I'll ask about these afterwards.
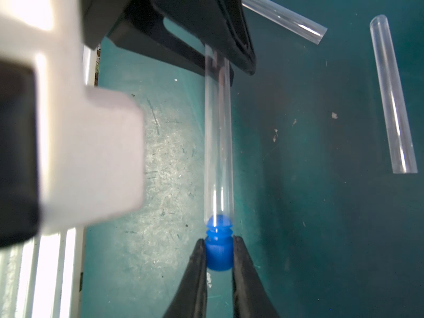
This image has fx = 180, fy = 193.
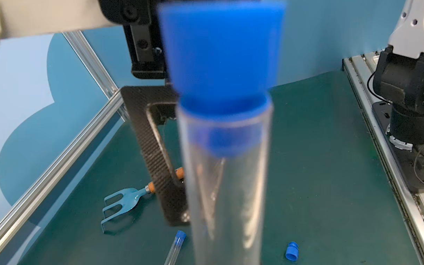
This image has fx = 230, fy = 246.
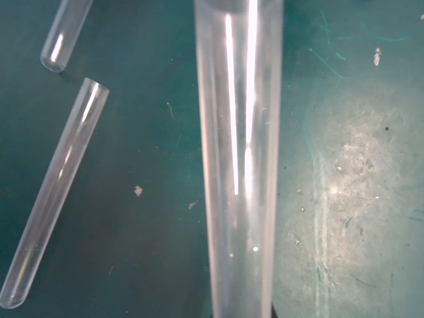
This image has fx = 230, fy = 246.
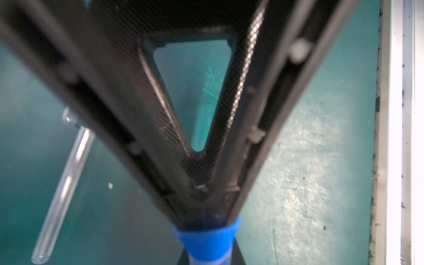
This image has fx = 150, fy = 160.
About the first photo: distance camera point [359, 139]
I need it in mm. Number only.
169
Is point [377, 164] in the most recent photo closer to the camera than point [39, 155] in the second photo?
Yes
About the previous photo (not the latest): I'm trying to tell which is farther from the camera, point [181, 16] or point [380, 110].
point [181, 16]
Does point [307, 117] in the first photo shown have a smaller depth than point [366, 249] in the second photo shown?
Yes
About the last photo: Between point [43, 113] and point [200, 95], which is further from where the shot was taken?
point [43, 113]
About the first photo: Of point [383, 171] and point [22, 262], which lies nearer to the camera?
point [383, 171]
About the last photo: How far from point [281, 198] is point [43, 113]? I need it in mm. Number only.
316
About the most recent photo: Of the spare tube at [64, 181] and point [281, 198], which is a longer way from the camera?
spare tube at [64, 181]
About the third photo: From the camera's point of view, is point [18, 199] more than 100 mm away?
Yes
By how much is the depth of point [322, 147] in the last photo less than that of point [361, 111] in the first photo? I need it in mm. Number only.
27
